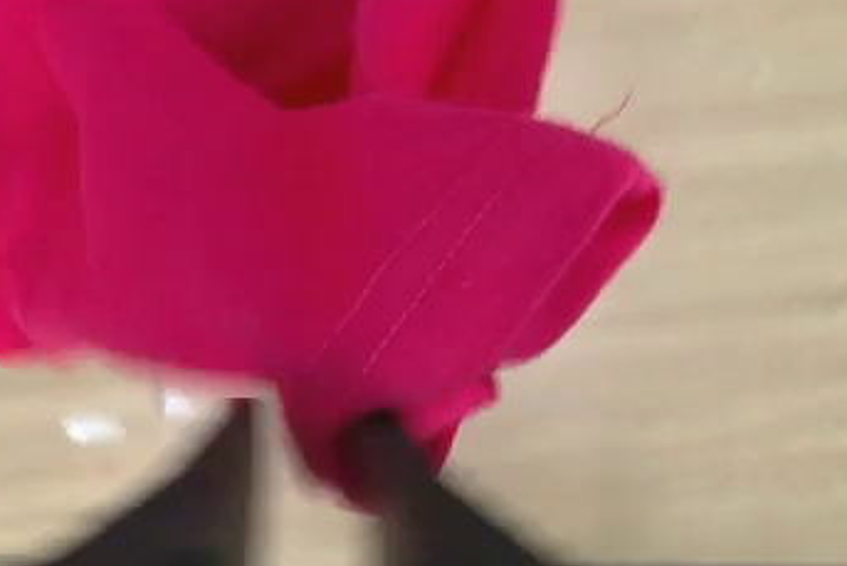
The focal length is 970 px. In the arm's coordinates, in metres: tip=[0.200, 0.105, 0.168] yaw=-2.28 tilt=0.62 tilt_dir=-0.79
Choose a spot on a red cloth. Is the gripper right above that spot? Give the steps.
Red cloth: at (45, 35)
Spot straight below the gripper: (289, 240)
Error right in the picture ≈ -0.068 m
Error up in the picture ≈ 0.060 m
Picture right, in the arm's axes = (cos(yaw), sin(yaw)) = (cos(-2.28), sin(-2.28)) = (-0.651, -0.759)
Picture up, in the arm's axes = (-sin(yaw), cos(yaw)) = (0.759, -0.651)
Move = error right × picture right + error up × picture up = -0.068 × (-0.651, -0.759) + 0.060 × (0.759, -0.651) = (0.090, 0.013) m
New position = tip + move = (0.200, 0.105) + (0.090, 0.013) = (0.290, 0.118) m
Length of the move = √(0.090² + 0.013²) = 0.091 m
Lined up (within 0.02 m)? 0.091 ≥ 0.02, so no
